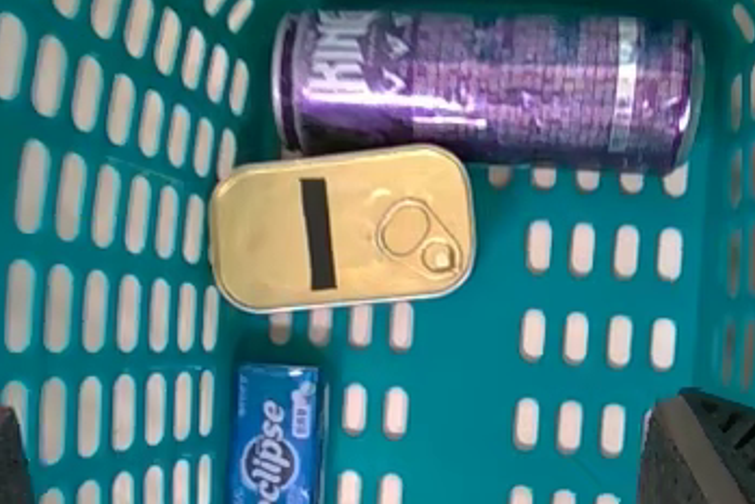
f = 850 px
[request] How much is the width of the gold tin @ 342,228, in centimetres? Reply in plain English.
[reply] Side to side, the width of the gold tin @ 342,228 is about 5.6 cm.
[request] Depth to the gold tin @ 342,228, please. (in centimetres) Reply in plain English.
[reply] The distance between the lens and the gold tin @ 342,228 is 31.8 cm.
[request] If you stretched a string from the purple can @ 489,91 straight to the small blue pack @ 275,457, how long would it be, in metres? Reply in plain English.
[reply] A straight line from the purple can @ 489,91 to the small blue pack @ 275,457 would be 0.167 m long.
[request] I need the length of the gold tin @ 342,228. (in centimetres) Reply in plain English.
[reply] The physical length of the gold tin @ 342,228 comes to roughly 9.9 cm.
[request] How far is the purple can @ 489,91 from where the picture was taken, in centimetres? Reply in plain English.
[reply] The purple can @ 489,91 sits 30.3 cm from the camera.
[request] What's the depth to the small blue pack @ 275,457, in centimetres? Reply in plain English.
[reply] The small blue pack @ 275,457 has a depth from the camera of 34.8 cm.
